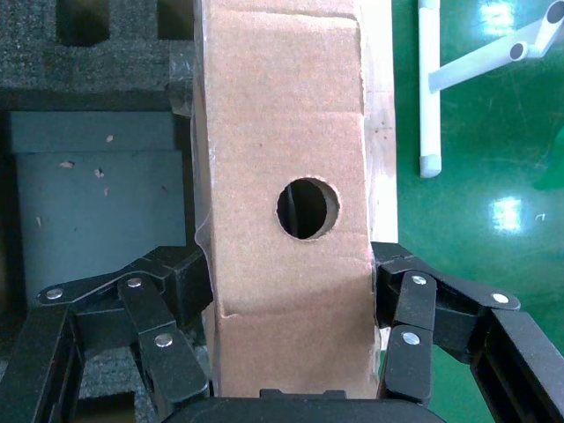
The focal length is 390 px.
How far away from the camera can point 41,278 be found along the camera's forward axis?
389 mm

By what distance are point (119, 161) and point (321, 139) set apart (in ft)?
1.097

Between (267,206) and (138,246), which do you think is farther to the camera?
(138,246)

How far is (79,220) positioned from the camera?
395 millimetres

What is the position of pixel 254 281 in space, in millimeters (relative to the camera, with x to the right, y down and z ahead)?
(-9, 22, 120)

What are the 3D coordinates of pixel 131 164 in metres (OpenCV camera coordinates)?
(-0.161, -0.050, 0.403)

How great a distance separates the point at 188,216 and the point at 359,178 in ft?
1.071

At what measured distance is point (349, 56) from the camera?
12.5cm

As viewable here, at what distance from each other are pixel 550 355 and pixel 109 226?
1.309 feet

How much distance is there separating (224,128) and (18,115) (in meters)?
0.347

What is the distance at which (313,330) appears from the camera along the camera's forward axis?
0.408 feet

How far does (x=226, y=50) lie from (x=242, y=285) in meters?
0.072

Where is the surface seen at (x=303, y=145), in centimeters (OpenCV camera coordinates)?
(0.7, -2.1, 12.3)

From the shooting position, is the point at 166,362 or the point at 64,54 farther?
the point at 64,54

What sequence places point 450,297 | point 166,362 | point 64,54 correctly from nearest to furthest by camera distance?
point 166,362, point 450,297, point 64,54

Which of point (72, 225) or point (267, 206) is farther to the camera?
point (72, 225)

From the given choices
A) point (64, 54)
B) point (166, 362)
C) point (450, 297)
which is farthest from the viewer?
point (64, 54)

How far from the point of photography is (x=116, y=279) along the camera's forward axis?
0.360 ft

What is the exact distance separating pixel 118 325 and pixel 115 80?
0.900ft

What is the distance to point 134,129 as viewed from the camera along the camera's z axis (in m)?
0.390

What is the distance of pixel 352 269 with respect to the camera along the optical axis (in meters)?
0.127

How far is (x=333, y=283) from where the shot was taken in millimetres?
125

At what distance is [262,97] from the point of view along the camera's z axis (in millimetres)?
120
